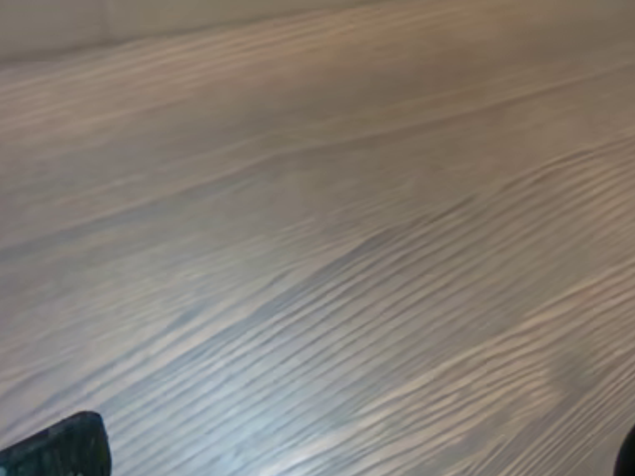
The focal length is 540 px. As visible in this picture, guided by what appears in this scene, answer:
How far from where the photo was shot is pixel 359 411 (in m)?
0.38

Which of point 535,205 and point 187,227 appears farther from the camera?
point 535,205

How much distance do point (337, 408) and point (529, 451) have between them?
152 mm

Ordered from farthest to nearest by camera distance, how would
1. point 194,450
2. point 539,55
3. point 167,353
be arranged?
point 539,55, point 167,353, point 194,450

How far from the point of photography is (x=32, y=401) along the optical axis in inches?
13.83

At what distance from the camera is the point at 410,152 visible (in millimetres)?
506

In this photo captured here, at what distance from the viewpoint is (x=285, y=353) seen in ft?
1.29

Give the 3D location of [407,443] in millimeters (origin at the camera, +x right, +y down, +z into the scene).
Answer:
(65, 147, 378)

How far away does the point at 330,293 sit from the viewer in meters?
0.42

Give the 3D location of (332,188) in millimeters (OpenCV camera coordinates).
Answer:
(14, -42, 469)

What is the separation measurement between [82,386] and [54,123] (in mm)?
211

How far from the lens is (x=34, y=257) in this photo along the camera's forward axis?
396 mm

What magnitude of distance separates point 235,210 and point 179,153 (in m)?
0.07

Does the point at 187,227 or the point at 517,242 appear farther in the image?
the point at 517,242

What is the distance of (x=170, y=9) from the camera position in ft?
1.64

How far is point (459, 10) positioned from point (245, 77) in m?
0.28

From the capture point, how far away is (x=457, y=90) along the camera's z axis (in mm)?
560

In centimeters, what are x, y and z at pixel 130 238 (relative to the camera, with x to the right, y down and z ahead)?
(-13.4, 0.1, 41.4)

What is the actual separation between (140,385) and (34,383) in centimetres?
6.2

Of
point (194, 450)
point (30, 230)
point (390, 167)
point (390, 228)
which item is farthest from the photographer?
point (390, 167)

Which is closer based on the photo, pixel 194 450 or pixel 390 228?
pixel 194 450

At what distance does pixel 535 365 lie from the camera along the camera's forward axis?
16.74 inches

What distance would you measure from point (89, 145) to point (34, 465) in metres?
0.40
